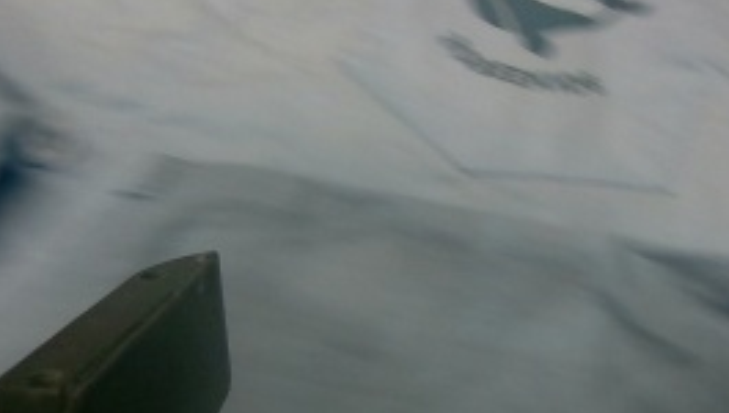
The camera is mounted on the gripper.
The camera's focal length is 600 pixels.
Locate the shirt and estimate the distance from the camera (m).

408,249, 0.127 metres

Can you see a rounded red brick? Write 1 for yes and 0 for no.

0

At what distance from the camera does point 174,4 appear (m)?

0.165 metres

